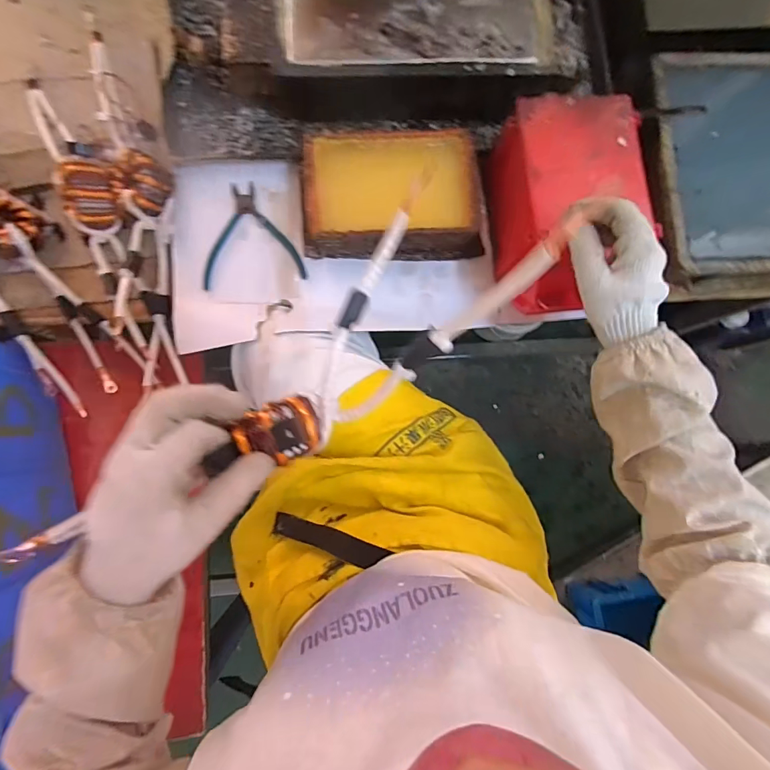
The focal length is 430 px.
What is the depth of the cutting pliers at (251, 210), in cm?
54.8
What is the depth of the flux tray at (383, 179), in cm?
52.9
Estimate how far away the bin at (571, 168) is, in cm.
50.5
